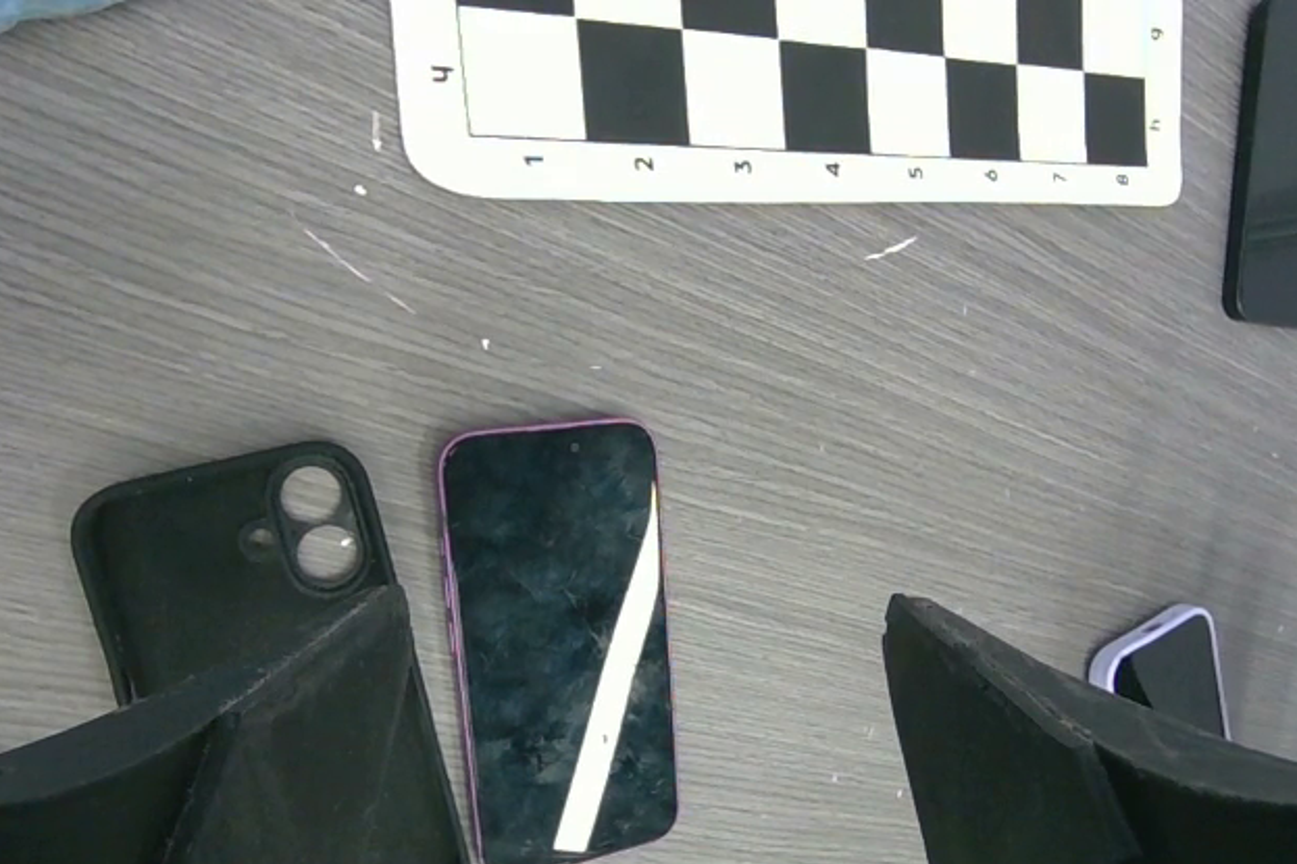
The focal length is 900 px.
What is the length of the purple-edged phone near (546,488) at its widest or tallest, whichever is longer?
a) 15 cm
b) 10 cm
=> a
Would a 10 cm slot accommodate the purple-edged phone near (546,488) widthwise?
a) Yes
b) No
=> a
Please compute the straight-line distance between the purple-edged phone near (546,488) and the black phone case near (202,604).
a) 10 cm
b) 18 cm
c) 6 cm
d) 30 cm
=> a
